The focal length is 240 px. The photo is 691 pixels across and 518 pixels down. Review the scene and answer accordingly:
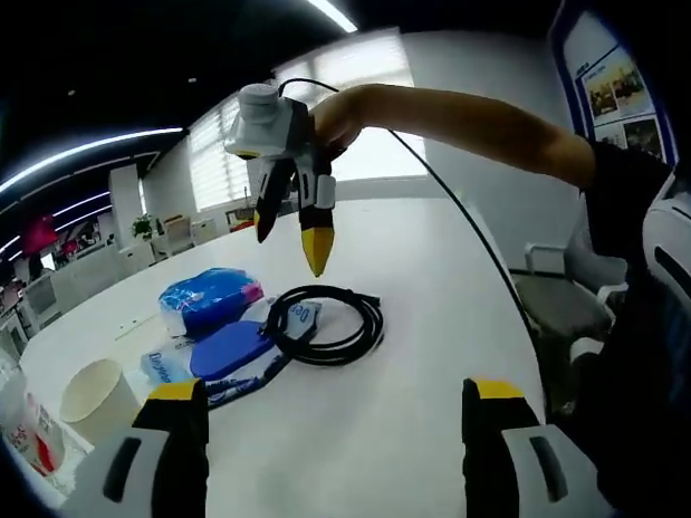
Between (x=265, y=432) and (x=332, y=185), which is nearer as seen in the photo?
(x=265, y=432)

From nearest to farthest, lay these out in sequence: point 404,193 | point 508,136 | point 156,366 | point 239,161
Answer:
1. point 156,366
2. point 508,136
3. point 404,193
4. point 239,161

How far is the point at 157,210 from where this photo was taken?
477.5cm

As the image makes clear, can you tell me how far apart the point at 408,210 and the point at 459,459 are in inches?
41.25

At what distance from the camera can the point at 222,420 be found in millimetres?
144

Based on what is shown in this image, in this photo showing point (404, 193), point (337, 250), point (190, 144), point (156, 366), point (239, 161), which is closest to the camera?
point (156, 366)

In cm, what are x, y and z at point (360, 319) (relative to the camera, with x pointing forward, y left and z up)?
(27.7, -1.7, -7.3)

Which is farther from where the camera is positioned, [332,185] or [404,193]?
[404,193]

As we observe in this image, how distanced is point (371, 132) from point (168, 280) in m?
2.194

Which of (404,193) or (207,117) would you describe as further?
(207,117)

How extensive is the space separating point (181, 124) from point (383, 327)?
5166mm

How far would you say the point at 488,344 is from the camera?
0.199 m

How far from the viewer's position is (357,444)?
125 mm

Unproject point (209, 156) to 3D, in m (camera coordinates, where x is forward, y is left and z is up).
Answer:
(3.342, 2.335, 1.806)

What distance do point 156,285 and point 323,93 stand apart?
99.94 inches

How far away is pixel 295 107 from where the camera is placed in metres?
0.188

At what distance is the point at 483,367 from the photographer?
0.565 ft

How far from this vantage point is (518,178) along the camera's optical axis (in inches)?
61.62

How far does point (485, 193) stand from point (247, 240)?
193.2 centimetres

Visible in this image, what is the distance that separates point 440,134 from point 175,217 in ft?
11.031

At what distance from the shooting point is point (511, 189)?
163.6 cm

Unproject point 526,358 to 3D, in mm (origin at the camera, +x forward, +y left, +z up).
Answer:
(164, -177, -93)

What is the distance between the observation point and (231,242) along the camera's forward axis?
33.56 inches
